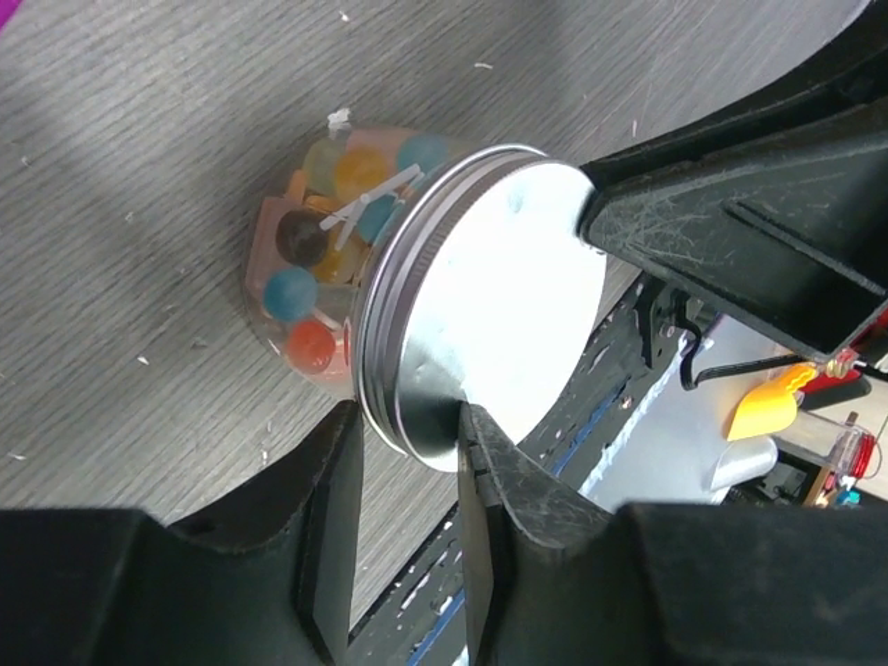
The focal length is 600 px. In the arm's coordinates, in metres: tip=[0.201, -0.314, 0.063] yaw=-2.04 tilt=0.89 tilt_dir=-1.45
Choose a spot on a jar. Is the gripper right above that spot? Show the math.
Jar: pixel (425, 285)
Spot straight below the gripper: (282, 344)
Gap right in the picture ~ -0.008 m, after correcting for the viewing angle (in raw pixels, the point is right of the landing spot)
Gap up in the picture ~ 0.038 m
Picture right, in the arm's axes = (cos(yaw), sin(yaw)) = (cos(-2.04), sin(-2.04)) = (-0.452, -0.892)
Picture up, in the arm's axes = (-sin(yaw), cos(yaw)) = (0.892, -0.452)
Move = gap right * picture right + gap up * picture up = -0.008 * (-0.452, -0.892) + 0.038 * (0.892, -0.452) = (0.038, -0.010) m
Target = tip + move = (0.201, -0.314) + (0.038, -0.010) = (0.239, -0.324) m
Length of the move = sqrt(0.038**2 + (-0.010)**2) = 0.039 m
Lined up (within 0.02 m)? 0.039 >= 0.02, so no
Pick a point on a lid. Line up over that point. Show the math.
Lid: pixel (477, 301)
Spot straight below the gripper: (282, 344)
Gap right in the picture ~ 0.008 m
Gap up in the picture ~ 0.031 m
Picture right, in the arm's axes = (cos(yaw), sin(yaw)) = (cos(-2.04), sin(-2.04)) = (-0.452, -0.892)
Picture up, in the arm's axes = (-sin(yaw), cos(yaw)) = (0.892, -0.452)
Move = gap right * picture right + gap up * picture up = 0.008 * (-0.452, -0.892) + 0.031 * (0.892, -0.452) = (0.024, -0.021) m
Target = tip + move = (0.201, -0.314) + (0.024, -0.021) = (0.225, -0.335) m
Length of the move = sqrt(0.024**2 + (-0.021)**2) = 0.032 m
Lined up before the move (within 0.02 m)? 0.032 >= 0.02, so no
